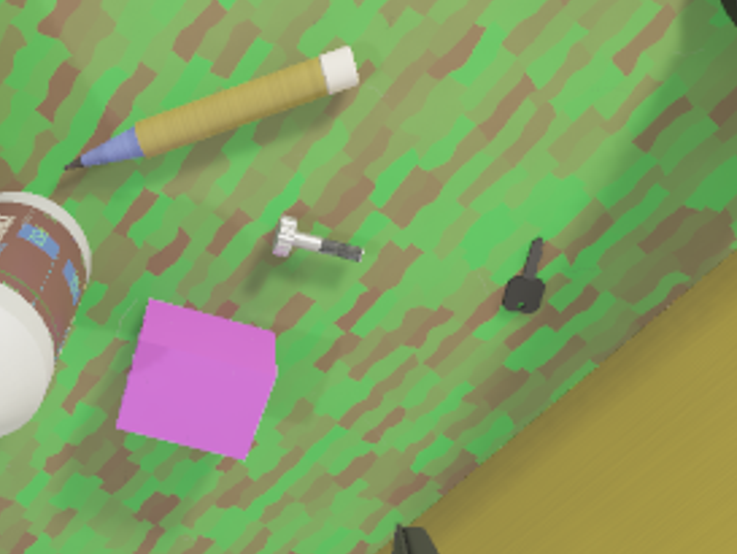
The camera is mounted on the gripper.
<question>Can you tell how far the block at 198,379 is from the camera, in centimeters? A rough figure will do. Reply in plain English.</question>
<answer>The block at 198,379 appears at a camera distance of 42 cm.</answer>
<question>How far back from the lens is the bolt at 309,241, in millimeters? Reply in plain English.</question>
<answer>Looking through the camera, the bolt at 309,241 is about 428 mm away.</answer>
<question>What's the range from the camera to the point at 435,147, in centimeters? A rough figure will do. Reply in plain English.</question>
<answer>The estimated depth of the point at 435,147 from the camera is 43 cm.</answer>
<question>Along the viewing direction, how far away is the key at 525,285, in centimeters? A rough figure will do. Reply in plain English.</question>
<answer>Relative to the camera, the key at 525,285 sits at a depth of 46 cm.</answer>
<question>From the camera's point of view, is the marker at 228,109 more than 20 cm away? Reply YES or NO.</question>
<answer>YES</answer>
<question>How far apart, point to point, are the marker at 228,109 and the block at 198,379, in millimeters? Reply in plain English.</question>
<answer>In the real scene, the marker at 228,109 and the block at 198,379 are separated by 127 mm, point to point.</answer>
